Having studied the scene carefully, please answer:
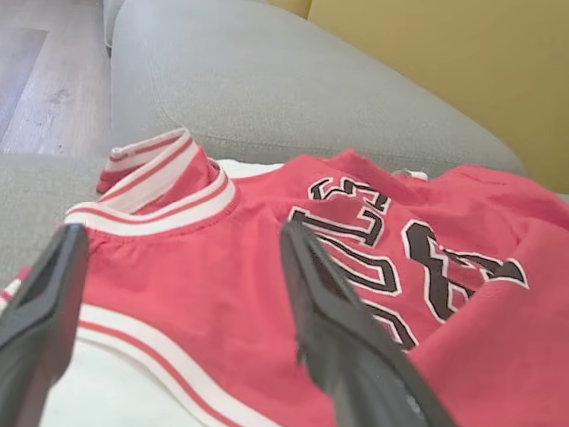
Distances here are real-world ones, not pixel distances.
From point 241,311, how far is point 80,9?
9.270ft

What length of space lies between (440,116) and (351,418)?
77.0 centimetres

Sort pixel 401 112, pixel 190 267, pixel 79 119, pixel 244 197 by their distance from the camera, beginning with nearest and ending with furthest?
pixel 190 267
pixel 244 197
pixel 401 112
pixel 79 119

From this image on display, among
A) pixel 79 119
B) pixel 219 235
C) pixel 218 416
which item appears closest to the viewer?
pixel 218 416

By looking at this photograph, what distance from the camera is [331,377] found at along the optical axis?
0.081 metres

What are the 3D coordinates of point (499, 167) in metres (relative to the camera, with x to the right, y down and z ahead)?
(0.292, -0.065, 0.745)

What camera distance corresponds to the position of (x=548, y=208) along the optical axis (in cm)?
41.3

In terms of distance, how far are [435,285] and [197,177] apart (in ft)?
0.482

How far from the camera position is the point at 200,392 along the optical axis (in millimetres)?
193

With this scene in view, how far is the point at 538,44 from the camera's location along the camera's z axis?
33.00 inches

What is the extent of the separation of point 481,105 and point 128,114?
0.610 metres

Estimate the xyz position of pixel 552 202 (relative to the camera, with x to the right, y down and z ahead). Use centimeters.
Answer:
(19.8, -0.9, 41.2)

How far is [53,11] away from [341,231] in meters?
2.623

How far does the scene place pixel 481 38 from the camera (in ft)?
3.097

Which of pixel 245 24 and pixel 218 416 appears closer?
pixel 218 416

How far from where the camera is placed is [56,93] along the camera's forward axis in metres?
1.422

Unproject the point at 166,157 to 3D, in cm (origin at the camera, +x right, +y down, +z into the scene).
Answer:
(-7.3, -3.5, 29.6)

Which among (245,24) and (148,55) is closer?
(148,55)

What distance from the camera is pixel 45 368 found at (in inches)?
2.88

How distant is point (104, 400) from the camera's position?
0.180 meters

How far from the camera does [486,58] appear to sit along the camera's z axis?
0.926m

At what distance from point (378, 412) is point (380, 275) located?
0.703 feet

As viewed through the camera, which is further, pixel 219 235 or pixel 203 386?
pixel 219 235
